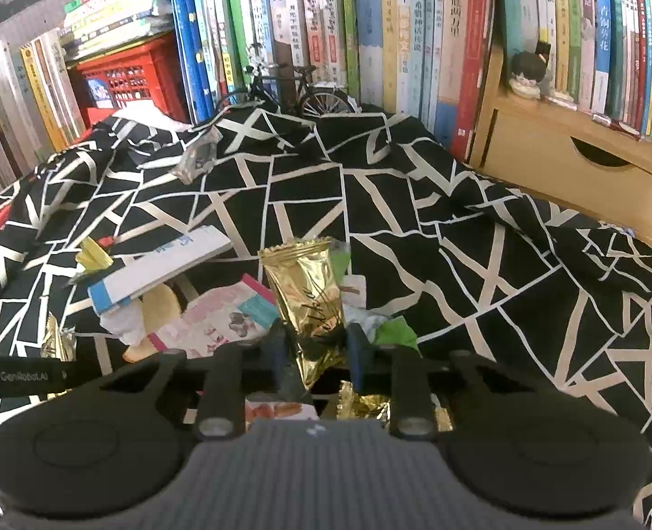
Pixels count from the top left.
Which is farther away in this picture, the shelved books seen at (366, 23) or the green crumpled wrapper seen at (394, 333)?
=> shelved books
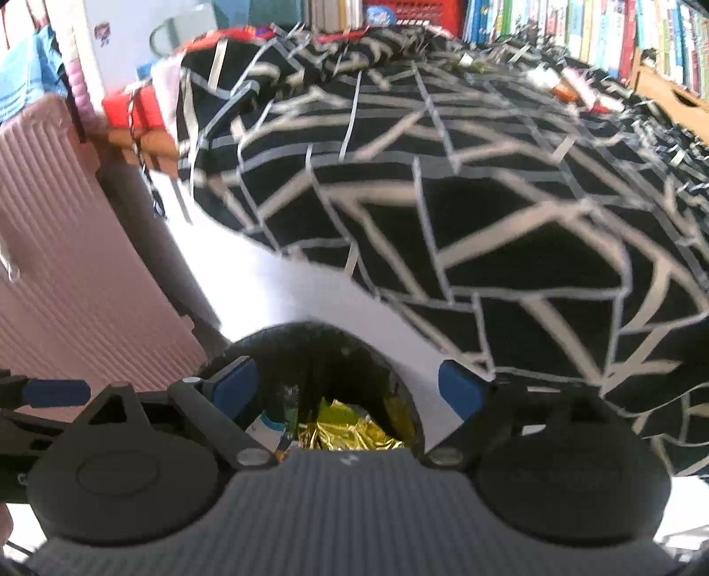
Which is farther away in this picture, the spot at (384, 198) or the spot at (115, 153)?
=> spot at (115, 153)
